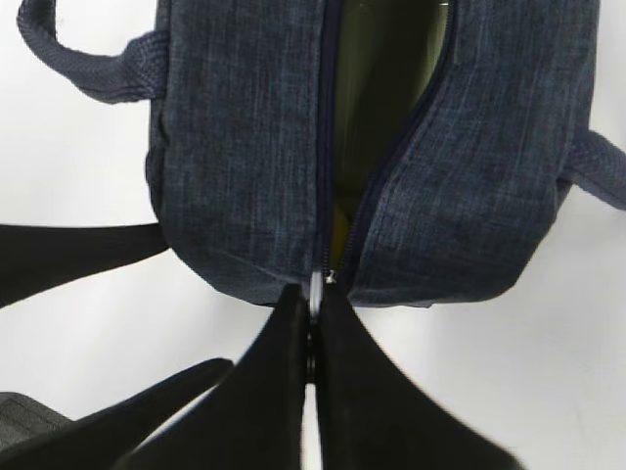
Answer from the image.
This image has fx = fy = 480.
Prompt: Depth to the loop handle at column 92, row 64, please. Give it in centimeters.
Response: 14.6

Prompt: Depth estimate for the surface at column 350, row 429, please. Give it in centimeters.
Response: 6.3

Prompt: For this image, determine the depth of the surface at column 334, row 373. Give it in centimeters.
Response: 8.0

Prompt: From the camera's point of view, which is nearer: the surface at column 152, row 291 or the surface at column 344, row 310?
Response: surface at column 344, row 310

